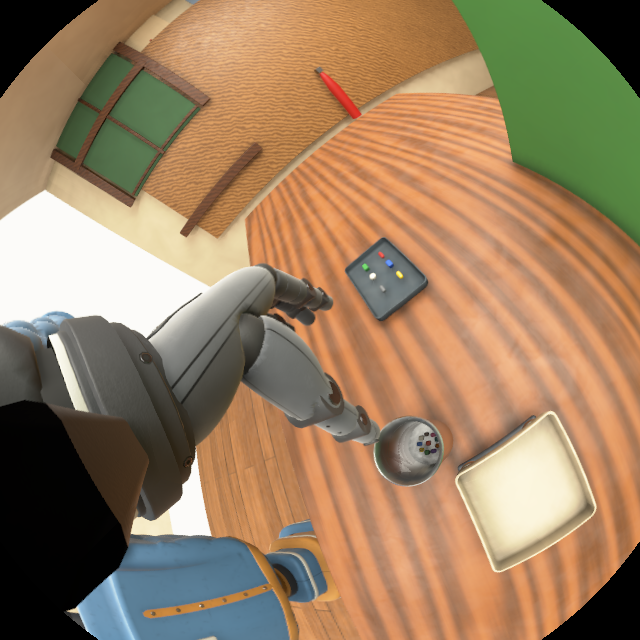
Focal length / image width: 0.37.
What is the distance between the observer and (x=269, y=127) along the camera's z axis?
1.49m

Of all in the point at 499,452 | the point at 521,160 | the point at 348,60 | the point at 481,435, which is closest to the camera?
the point at 499,452

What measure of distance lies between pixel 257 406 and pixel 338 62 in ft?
9.87

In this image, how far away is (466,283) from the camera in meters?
0.32

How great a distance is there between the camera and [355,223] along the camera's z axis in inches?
21.18

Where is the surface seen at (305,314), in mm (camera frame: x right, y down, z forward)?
(-13, -5, 214)

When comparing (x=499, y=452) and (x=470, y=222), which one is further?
(x=470, y=222)

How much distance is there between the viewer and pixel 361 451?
31.8cm

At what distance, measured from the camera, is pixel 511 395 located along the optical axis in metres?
0.22

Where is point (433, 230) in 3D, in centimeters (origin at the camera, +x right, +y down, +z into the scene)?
(21.6, -17.0, 38.9)

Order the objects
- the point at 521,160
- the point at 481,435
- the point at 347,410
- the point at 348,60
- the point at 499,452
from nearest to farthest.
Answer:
the point at 347,410 < the point at 499,452 < the point at 481,435 < the point at 521,160 < the point at 348,60

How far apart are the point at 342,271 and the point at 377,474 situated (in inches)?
15.61

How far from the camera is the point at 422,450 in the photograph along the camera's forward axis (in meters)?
0.26

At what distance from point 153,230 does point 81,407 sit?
2596 millimetres

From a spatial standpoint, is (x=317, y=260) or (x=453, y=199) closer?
(x=453, y=199)

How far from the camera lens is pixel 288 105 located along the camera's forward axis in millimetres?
1380

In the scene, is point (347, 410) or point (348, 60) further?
point (348, 60)

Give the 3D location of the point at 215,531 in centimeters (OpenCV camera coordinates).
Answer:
(-97.5, 197.2, 139.4)

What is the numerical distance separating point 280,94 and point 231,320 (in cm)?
224.7

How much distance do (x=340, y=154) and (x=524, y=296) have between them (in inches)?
33.48

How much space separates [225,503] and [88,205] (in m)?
3.09

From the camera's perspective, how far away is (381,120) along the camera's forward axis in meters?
0.72

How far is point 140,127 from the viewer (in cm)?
103.8
